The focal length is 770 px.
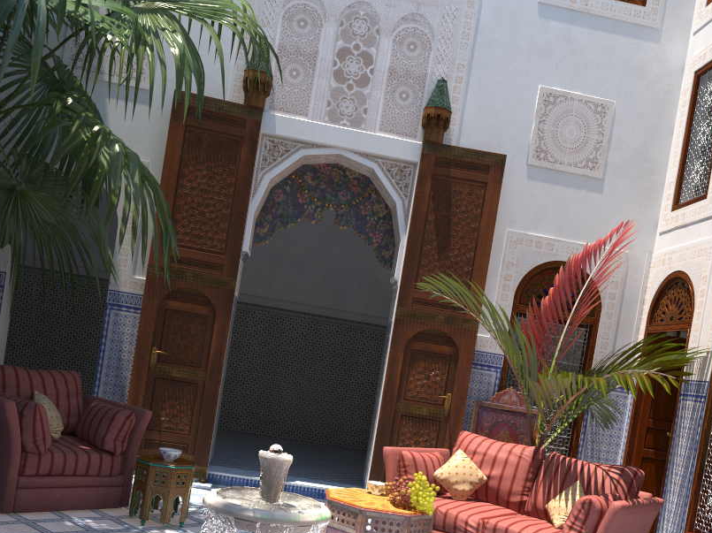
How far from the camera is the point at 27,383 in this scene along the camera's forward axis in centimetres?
404

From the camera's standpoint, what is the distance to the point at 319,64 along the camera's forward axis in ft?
18.0

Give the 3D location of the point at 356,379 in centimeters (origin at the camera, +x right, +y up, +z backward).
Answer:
(1, -118, -802)

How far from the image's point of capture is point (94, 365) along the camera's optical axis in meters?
7.83

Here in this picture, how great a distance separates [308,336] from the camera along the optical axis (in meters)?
8.03

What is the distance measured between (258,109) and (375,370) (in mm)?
3527

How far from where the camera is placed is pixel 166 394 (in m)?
5.08

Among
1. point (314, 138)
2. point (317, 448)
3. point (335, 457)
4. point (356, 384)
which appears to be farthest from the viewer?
point (356, 384)

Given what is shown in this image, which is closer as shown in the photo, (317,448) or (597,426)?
(597,426)

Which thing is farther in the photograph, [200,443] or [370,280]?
[370,280]

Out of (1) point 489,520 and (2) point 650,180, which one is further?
(2) point 650,180

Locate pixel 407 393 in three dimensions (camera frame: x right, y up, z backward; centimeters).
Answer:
(35, -86, -521)

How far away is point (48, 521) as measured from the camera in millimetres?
3551

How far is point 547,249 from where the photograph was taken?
18.0 feet

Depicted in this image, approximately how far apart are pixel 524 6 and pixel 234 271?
271 centimetres

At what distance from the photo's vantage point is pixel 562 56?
5647 mm

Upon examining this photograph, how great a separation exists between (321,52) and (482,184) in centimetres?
139

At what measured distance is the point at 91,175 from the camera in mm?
5093

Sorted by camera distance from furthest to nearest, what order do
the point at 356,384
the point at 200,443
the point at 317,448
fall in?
the point at 356,384 > the point at 317,448 > the point at 200,443

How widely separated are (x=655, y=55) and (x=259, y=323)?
4.38m

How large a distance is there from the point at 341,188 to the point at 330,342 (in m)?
2.71

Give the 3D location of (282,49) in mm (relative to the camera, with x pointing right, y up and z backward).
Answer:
(-484, 1420, -5478)

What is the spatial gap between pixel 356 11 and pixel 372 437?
2894 mm
